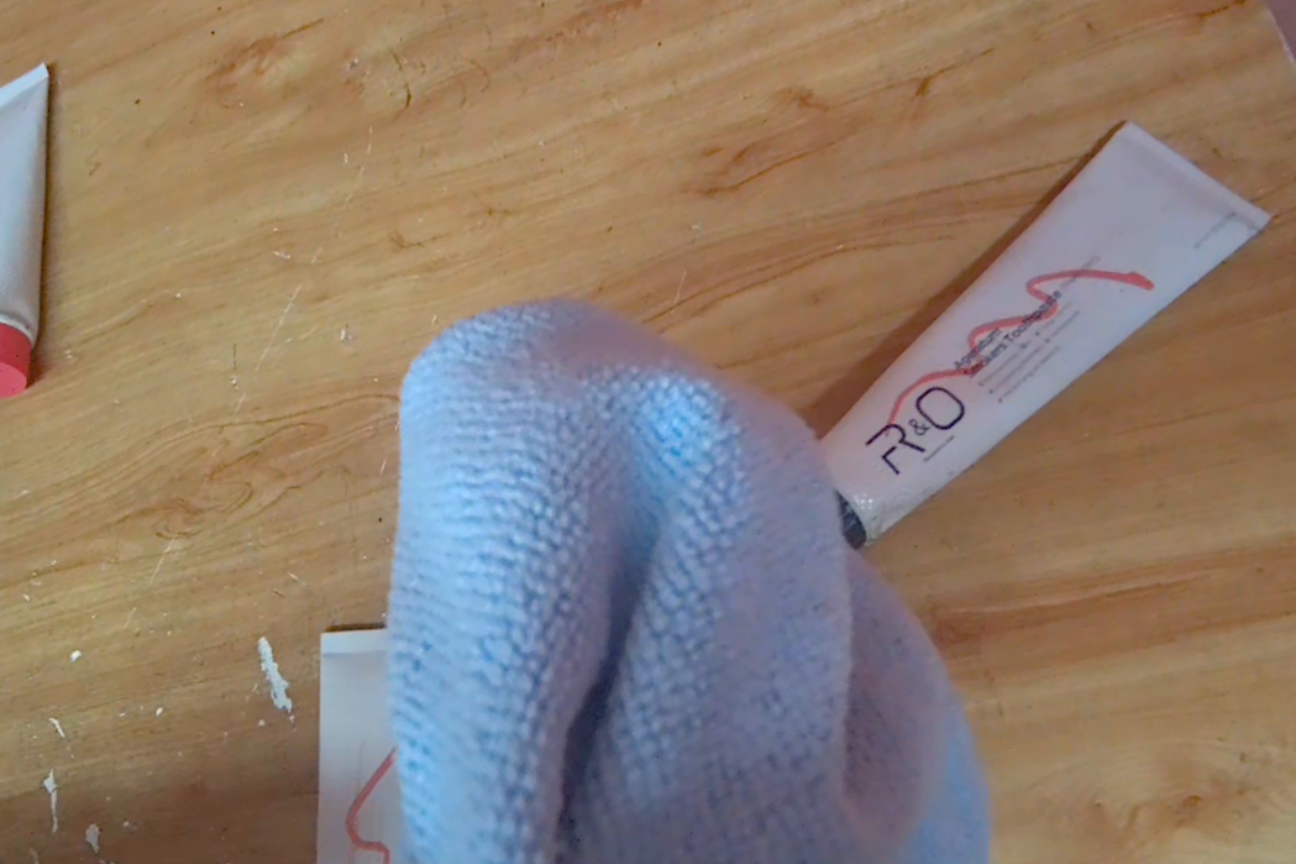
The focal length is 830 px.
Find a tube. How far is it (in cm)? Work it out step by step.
Location: (1140, 226)
Opposite edges: (976, 280), (1065, 387)
Size in pixels = sqrt((1065 - 976)**2 + (387 - 280)**2) = 139 px
Physical size ~ 4.0 cm
Depth = focal length * physical size / size in pixels = 830 * 4.0 / 139 = 23.9 cm
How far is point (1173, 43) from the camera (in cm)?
27.1
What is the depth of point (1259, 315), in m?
0.247
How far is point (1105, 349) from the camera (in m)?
0.246
